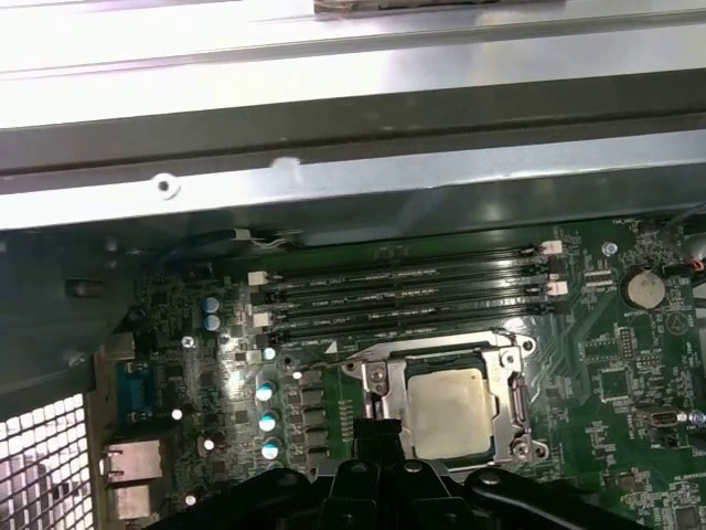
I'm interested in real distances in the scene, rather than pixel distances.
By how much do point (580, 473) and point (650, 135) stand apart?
8.09 inches

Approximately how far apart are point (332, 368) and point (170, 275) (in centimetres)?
9.7

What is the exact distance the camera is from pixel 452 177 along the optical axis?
0.083 metres

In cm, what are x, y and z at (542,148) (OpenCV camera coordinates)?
(3.7, -2.3, 8.4)

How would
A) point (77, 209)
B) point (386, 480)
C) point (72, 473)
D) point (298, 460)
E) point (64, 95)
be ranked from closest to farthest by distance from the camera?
1. point (77, 209)
2. point (386, 480)
3. point (72, 473)
4. point (298, 460)
5. point (64, 95)

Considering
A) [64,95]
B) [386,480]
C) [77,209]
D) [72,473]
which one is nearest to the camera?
[77,209]

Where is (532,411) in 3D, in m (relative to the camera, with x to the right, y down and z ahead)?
(0.096, 0.074, 0.229)

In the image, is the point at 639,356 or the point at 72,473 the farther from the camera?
the point at 639,356

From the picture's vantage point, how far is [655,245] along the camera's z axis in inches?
9.32

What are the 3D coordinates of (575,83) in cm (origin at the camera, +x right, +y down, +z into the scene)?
(4.3, -3.6, 8.4)

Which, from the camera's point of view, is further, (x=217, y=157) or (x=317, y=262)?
(x=317, y=262)

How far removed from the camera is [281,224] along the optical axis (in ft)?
0.603

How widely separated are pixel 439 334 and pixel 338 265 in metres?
0.064

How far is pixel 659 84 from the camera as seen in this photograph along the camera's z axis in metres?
0.084

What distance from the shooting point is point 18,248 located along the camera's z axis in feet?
0.376

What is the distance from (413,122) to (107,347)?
0.182 metres

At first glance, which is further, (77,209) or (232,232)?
(232,232)

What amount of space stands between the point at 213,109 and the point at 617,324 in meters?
0.235

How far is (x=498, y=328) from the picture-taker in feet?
0.753

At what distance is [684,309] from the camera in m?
0.235

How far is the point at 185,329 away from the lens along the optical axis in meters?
0.226

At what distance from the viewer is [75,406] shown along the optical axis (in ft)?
0.594

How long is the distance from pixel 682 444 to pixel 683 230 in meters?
0.119
